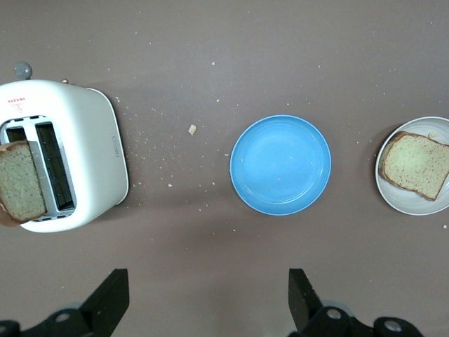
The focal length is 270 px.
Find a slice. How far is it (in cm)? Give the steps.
Pixel: (414, 161)
Endpoints: (404, 188), (427, 137)
Size in pixels = sqrt((427 - 404)^2 + (188 - 137)^2) = 56 px
Physical size ≈ 10.8 cm
Depth = focal length * physical size / size in pixels = 270 * 10.8 / 56 = 52.1 cm
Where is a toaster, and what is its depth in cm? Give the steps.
Pixel: (66, 121)
Endpoints: (45, 80), (81, 225)
Size in pixels = sqrt((81 - 45)^2 + (225 - 80)^2) = 149 px
Physical size ≈ 21.1 cm
Depth = focal length * physical size / size in pixels = 270 * 21.1 / 149 = 38.2 cm
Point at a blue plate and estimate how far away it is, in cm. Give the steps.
Pixel: (281, 154)
Endpoints: (230, 165), (330, 165)
Size in pixels = 330 - 230 = 100 px
Physical size ≈ 19.8 cm
Depth = focal length * physical size / size in pixels = 270 * 19.8 / 100 = 53.5 cm
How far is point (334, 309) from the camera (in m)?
0.106
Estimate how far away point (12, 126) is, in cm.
38.0
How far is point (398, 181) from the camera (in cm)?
54.1
